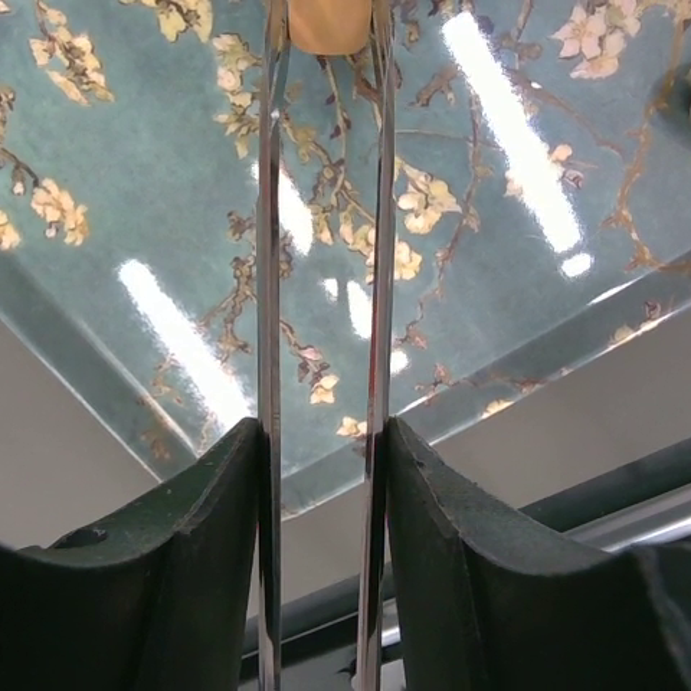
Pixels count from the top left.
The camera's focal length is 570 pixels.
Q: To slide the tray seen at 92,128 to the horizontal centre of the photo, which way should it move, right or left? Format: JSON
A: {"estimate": "right"}
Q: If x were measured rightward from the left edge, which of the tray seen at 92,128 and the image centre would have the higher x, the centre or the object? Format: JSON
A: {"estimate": "the centre"}
